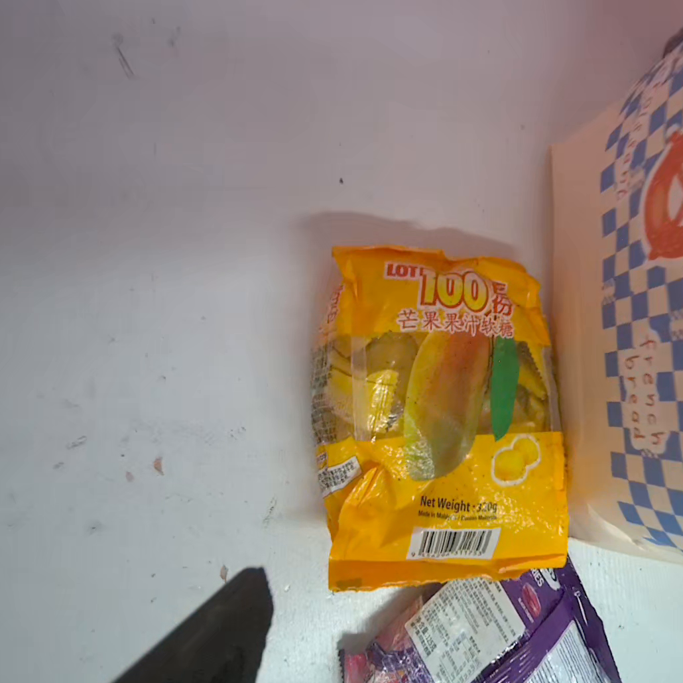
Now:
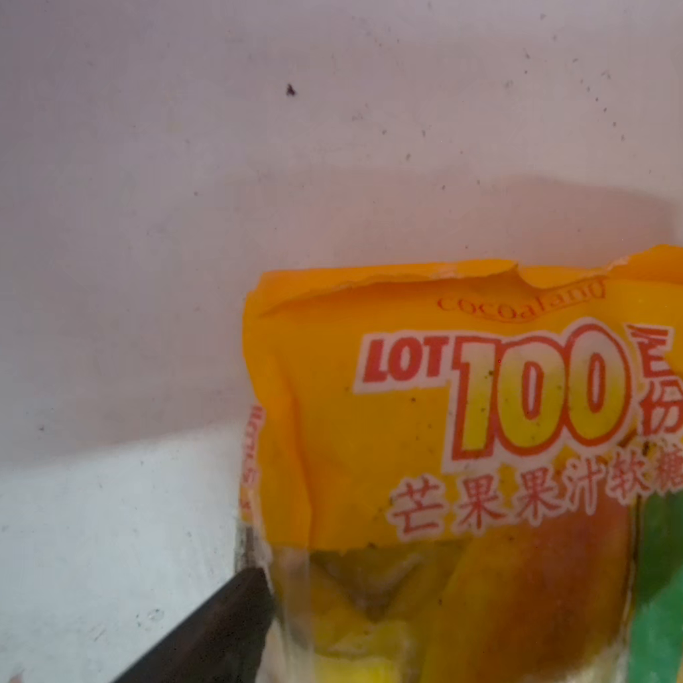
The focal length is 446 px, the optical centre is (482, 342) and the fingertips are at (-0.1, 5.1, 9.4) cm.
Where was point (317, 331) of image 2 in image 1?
[366, 258]
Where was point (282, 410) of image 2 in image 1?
[353, 280]
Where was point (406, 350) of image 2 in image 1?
[401, 268]
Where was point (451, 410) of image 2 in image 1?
[419, 288]
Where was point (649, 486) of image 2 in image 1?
[497, 332]
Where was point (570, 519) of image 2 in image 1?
[465, 334]
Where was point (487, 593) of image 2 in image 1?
[435, 353]
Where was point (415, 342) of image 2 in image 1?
[405, 266]
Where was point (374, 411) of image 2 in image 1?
[390, 284]
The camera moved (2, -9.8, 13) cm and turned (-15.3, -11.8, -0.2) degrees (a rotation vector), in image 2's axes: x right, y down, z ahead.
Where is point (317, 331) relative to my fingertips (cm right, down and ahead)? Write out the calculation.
Same point in image 1: (366, 258)
Lens distortion: small, but non-square pixels can throw off triangulation
Depth by eye: about 9.0 cm
Right of the camera = (x - centre x) * depth / focal length = (317 - 482) * 9.0 / 446 = -3.3 cm
Down from the camera = (y - centre y) * depth / focal length = (331 - 342) * 9.0 / 446 = -0.2 cm
Offset = (right, down, depth) - fingertips = (-3.3, -0.2, 9.0) - (-0.1, 5.1, 9.4) = (-3.2, -5.3, -0.4) cm
Would the fingertips close on that exact spot? no
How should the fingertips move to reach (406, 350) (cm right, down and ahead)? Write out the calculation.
Same point in image 1: (401, 268)
Lens distortion: small
Without the rotation = (401, 268) rotated by (15.3, 11.8, 0.2) degrees = (492, 139)
Parallax in y = 139 - 350 = -211 px
Pixels from centre = 139 - 342 = -203 px
Depth = (focal length * move down - pixels from centre * move ahead) / parallax = (446 * (-9.8) - (-203) * 13) / (-211) = (-4370.8 - (-2639)) / (-211) = -1731.8 / (-211) = 8.2 cm
Right of the camera = (x - centre x) * depth / focal length = (406 - 482) * 8.2 / 446 = -1.4 cm
Down from the camera = (y - centre y) * depth / focal length = (350 - 342) * 8.2 / 446 = 0.1 cm
Offset = (right, down, depth) - fingertips = (-1.4, 0.1, 8.2) - (-0.1, 5.1, 9.4) = (-1.3, -5.0, -1.2) cm
Would the fingertips close on that exact spot? no
